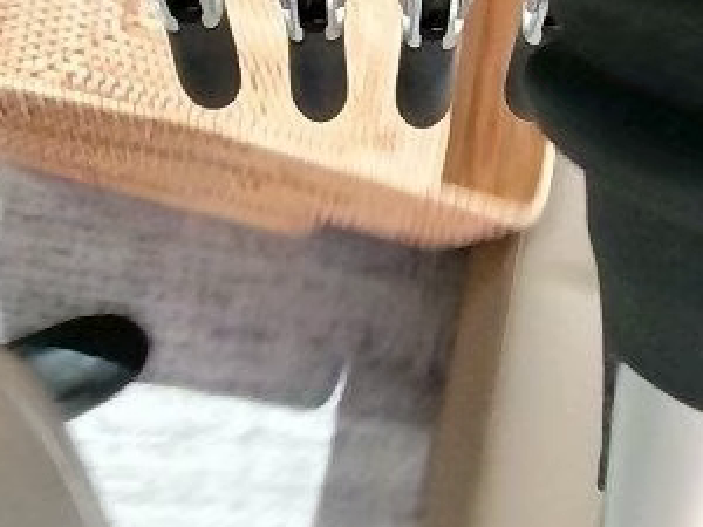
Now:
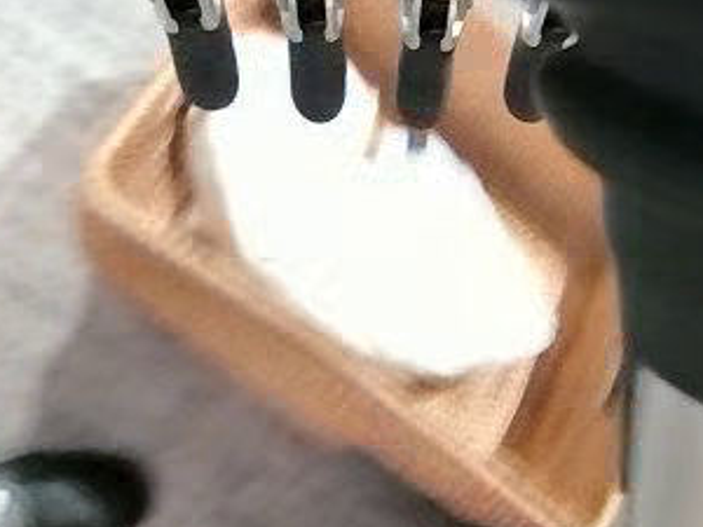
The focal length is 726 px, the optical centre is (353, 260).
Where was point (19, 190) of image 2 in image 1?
out of view
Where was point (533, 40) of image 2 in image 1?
on the gripper
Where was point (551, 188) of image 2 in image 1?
out of view
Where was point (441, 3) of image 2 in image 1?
on the gripper
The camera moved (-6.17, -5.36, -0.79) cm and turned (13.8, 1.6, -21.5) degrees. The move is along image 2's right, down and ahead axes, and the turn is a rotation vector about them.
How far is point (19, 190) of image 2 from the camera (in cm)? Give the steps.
In image 1: out of view, so can't triangulate
Depth ≈ 56.3 cm
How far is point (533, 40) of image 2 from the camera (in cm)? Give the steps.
In image 1: it moves with the camera, so can't triangulate
Depth ≈ 13.4 cm
